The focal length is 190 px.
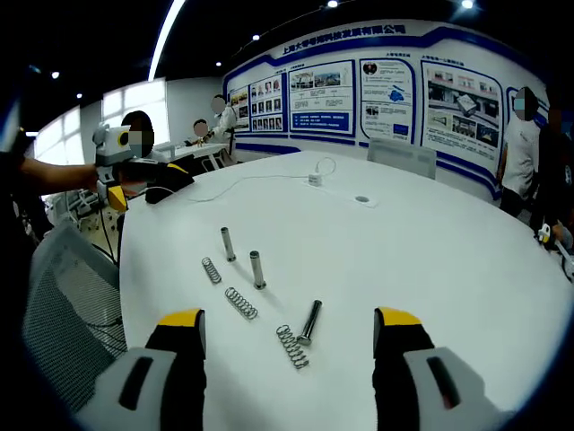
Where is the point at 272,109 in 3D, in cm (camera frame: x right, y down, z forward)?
(-32.0, -198.2, 291.2)

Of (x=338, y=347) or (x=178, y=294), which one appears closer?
(x=338, y=347)

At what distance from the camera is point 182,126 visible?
3521 mm

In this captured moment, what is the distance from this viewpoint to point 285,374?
14.1 cm

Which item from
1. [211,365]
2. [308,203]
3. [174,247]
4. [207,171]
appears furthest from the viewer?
[207,171]

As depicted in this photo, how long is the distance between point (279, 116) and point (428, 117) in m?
2.33

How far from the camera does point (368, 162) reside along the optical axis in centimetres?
97.9

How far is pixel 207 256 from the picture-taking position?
1.001ft

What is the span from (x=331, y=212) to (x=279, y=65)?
10.590 feet

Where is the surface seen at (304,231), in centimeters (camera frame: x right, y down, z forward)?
(2.8, 1.7, 36.8)

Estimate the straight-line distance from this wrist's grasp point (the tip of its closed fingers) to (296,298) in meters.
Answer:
0.11

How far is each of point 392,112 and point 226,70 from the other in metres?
4.09

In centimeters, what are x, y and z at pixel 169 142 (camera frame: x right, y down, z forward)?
(-282.3, -186.2, 345.8)

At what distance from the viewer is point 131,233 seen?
36.9cm

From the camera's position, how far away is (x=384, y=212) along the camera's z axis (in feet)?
1.42

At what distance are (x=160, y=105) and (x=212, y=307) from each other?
189.40 inches

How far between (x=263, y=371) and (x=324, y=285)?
5.50 inches

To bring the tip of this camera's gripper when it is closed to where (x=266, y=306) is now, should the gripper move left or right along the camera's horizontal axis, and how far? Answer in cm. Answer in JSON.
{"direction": "left", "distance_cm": 3.3}

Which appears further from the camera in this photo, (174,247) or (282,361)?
(174,247)

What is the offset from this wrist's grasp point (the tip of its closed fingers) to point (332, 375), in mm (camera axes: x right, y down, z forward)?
(37, 89, 11)

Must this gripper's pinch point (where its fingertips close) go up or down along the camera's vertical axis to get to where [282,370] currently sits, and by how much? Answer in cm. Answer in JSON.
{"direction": "down", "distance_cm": 8.5}

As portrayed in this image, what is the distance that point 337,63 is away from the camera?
1725 mm

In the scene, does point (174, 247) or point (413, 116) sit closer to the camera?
point (174, 247)

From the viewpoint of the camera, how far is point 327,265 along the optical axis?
0.28 meters

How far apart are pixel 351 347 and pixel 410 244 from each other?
0.800 ft

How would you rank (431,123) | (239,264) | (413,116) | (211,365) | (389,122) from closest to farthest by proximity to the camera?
(211,365) → (239,264) → (431,123) → (413,116) → (389,122)

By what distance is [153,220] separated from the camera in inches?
16.84
